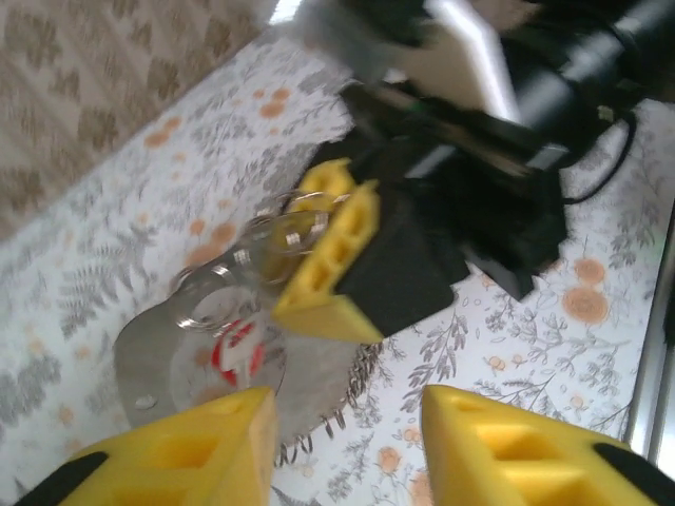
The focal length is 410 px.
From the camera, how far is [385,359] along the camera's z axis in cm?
37.9

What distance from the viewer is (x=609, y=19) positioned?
0.137m

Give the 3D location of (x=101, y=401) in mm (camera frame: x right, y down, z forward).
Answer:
(-228, 141, 388)

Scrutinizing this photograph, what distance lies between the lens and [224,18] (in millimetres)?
750

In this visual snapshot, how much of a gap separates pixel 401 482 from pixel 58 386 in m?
0.340

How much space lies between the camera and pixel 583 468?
0.058 meters

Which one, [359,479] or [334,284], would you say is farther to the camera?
[359,479]

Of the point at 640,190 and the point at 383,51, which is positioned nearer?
the point at 383,51

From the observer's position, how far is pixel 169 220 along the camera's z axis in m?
0.519

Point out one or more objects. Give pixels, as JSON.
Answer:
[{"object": "clear flat tag", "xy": [227, 342]}, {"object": "rings", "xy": [290, 228]}]

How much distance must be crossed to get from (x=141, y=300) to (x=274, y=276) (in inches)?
14.06

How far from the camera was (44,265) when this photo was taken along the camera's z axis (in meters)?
0.500

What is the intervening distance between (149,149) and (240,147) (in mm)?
147

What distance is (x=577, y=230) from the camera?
437 millimetres

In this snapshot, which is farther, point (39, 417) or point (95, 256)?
point (95, 256)

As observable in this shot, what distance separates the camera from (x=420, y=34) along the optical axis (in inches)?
4.06

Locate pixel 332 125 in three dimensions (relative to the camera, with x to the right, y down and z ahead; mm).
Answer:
(-12, -184, 591)

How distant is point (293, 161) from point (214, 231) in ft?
0.472
